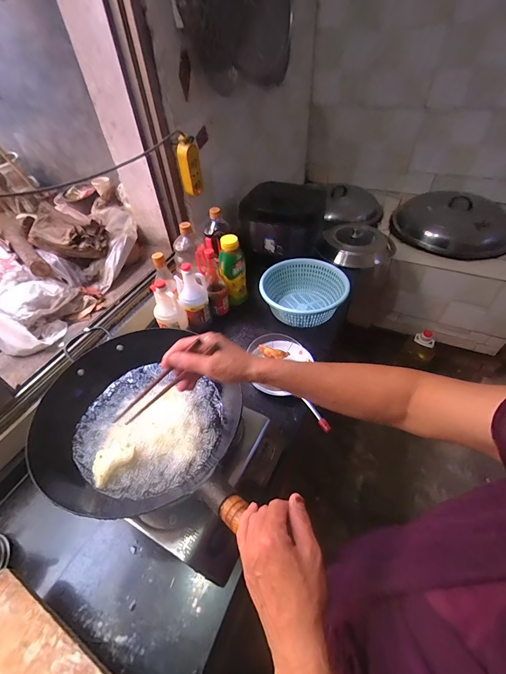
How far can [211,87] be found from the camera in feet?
2.895

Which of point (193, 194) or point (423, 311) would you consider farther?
point (423, 311)

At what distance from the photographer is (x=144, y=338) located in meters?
0.664

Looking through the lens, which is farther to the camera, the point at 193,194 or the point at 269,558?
the point at 193,194

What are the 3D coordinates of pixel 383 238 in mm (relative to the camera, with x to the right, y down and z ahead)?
(534, -404, 1249)

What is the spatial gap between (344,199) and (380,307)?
605mm

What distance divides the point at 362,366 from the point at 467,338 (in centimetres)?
133.8

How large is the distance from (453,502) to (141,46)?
98.9cm

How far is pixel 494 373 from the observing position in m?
1.492

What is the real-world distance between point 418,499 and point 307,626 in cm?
130.1

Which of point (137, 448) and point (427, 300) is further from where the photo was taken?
point (427, 300)

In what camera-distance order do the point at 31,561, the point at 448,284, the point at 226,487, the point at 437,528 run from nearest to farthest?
1. the point at 437,528
2. the point at 226,487
3. the point at 31,561
4. the point at 448,284

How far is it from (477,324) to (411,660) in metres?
1.484

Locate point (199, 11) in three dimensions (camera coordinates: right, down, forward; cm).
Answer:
(-12.9, -78.1, 73.0)

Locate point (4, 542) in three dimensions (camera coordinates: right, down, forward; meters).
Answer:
(-0.494, 0.408, 0.605)

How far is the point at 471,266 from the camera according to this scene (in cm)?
127.7

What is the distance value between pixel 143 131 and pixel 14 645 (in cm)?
107.6

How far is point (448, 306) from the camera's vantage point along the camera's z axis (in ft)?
4.537

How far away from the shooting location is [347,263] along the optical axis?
117.0cm

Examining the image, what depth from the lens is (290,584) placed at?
0.905 ft

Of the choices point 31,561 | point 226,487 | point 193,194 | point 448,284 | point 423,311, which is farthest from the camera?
point 423,311

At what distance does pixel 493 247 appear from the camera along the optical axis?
4.363 ft

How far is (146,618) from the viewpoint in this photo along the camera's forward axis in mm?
520
